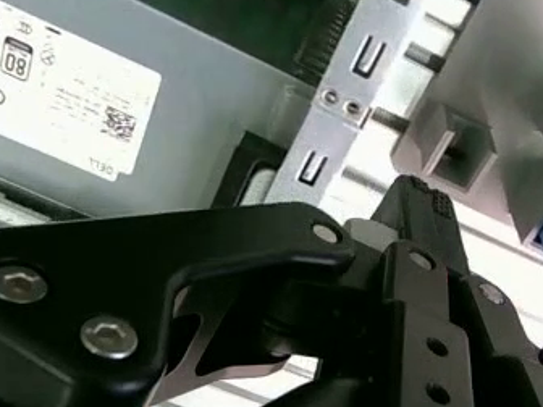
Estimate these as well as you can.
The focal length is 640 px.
### From this vantage point, how far off is the surface at 170,301, in centimeters? Answer in JSON.
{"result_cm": 8.7}

### From this vantage point, how far off is the surface at 202,243, in centimeters? Answer in JSON.
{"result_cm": 10.0}

### From this vantage point, how far off is the surface at 152,210, in centimeters? Answer in JSON.
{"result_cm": 22.9}

### From this vantage point, how far off is the surface at 141,37, in centimeters? Answer in JSON.
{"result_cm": 20.1}

